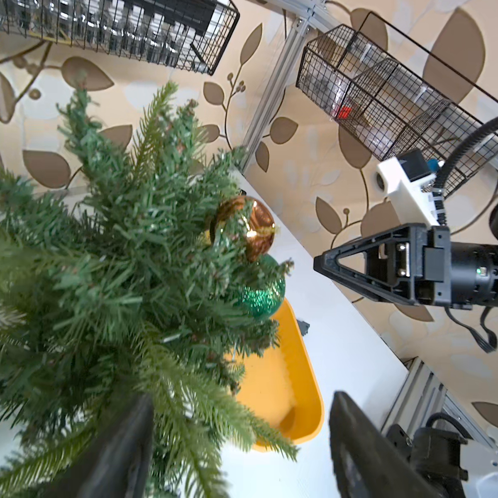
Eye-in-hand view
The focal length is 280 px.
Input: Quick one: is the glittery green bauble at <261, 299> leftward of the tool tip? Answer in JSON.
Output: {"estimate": false}
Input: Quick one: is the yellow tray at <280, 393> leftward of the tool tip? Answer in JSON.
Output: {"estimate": false}
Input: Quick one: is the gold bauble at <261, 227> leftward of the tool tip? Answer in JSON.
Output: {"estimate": false}
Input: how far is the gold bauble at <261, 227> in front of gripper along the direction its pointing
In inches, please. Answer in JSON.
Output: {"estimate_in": 4.4}
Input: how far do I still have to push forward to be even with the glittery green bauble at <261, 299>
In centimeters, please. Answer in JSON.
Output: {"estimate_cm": 9.9}
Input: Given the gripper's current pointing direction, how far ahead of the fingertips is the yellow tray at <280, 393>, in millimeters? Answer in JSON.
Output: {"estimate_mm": 270}
